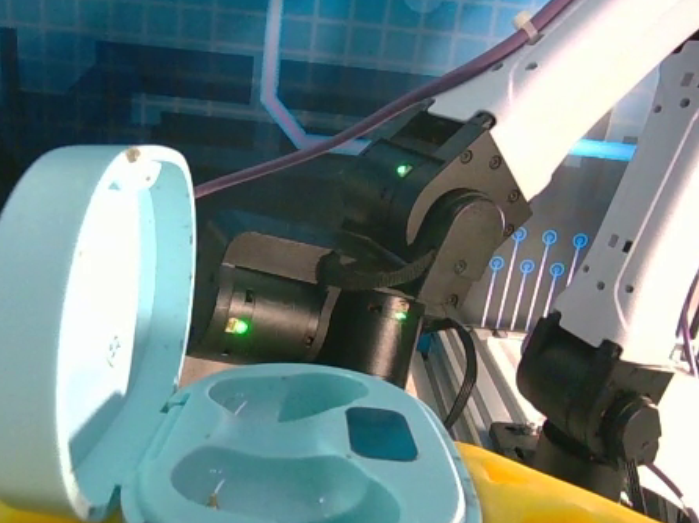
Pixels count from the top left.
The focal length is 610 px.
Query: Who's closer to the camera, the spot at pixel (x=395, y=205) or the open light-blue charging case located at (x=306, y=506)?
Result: open light-blue charging case located at (x=306, y=506)
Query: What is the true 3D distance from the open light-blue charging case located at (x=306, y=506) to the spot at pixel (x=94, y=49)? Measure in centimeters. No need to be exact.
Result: 68
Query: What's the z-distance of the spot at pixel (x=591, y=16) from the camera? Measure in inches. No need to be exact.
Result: 12
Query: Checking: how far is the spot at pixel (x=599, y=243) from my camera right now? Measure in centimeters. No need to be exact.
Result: 41
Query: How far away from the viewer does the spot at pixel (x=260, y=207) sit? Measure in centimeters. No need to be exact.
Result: 71
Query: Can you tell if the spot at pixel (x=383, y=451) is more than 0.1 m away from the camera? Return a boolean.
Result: False
